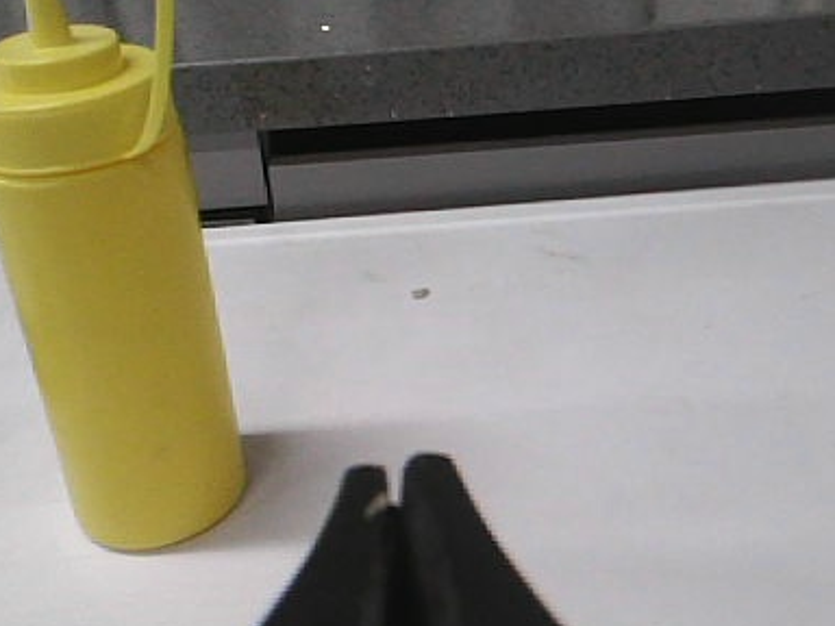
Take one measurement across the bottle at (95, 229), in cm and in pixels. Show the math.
Real span: about 17.8 cm
Opposite edges: (78, 25), (123, 549)
Span in the image = sqrt((123 - 78)^2 + (549 - 25)^2) = 526 px
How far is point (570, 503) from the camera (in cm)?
37.9
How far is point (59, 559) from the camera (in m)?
0.376
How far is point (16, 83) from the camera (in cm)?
30.5
